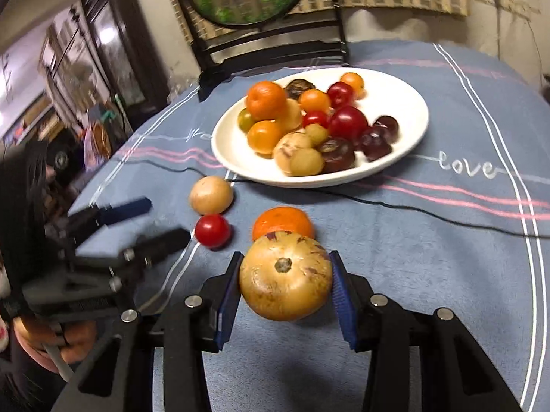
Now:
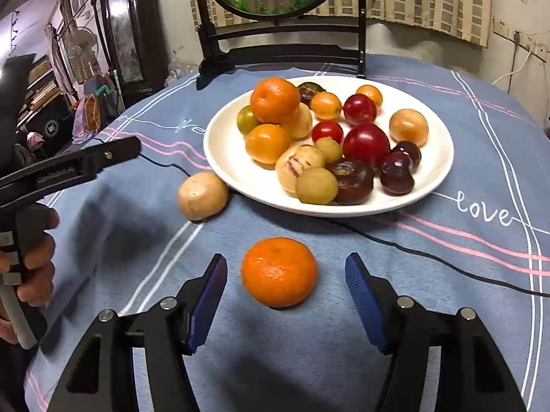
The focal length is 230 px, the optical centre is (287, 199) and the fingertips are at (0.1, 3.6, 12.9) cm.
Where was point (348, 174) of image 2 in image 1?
[332, 150]
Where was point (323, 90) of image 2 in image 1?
[310, 83]
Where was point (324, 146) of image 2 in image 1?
[312, 131]
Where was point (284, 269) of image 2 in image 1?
[284, 227]
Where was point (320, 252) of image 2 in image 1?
[317, 217]
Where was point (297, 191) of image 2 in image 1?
[291, 170]
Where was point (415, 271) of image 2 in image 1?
[401, 223]
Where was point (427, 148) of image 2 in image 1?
[404, 119]
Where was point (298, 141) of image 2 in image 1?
[292, 131]
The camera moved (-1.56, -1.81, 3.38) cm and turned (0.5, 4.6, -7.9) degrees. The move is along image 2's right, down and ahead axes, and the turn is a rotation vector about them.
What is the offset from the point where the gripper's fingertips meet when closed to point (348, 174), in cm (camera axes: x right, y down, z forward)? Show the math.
Same point in image 1: (332, 150)
Lens distortion: small
Without the rotation = (332, 150) rotated by (-0.5, -4.6, 7.9) degrees = (319, 158)
Shift in x = 319 - 348 = -29 px
Pixels from centre = 319 - 287 = 32 px
Depth = (focal length × move right - pixels from centre × move ahead) / shift = (230 × (-1.56) - 32 × 3.38) / (-29) = (-358.8 - 108.16) / (-29) = -466.96 / (-29) = 16.1 cm
Right of the camera = (x - centre x) × depth / focal length = (348 - 287) × 16.1 / 230 = 4.3 cm
Down from the camera = (y - centre y) × depth / focal length = (174 - 199) × 16.1 / 230 = -1.8 cm
Offset = (right, down, depth) - fingertips = (4.3, -1.8, 16.1) - (0.1, 3.6, 12.9) = (4.2, -5.4, 3.2) cm
Between the fingers? no
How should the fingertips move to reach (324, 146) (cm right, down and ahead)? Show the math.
Same point in image 1: (312, 131)
Lens distortion: small
Without the rotation = (312, 131) rotated by (-0.5, -4.6, 7.9) degrees = (302, 136)
Shift in x = 302 - 324 = -22 px
Pixels from centre = 302 - 287 = 15 px
Depth = (focal length × move right - pixels from centre × move ahead) / shift = (230 × (-1.56) - 15 × 3.38) / (-22) = (-358.8 - 50.7) / (-22) = -409.5 / (-22) = 18.6 cm
Right of the camera ≈ 3.1 cm
Down from the camera ≈ -4.4 cm
Offset = (right, down, depth) - fingertips = (3.1, -4.4, 18.6) - (0.1, 3.6, 12.9) = (3.0, -8.0, 5.7) cm
Between the fingers? no
